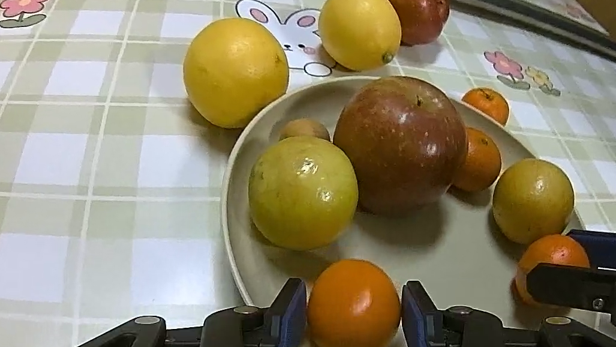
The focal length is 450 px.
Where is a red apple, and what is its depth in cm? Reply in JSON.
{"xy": [400, 132], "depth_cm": 17.9}
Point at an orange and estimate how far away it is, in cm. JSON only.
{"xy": [354, 299], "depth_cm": 13.3}
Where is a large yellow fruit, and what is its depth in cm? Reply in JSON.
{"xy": [234, 64], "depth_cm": 19.4}
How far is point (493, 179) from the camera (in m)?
0.23
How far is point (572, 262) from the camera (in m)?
0.19
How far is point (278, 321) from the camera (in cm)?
10.7
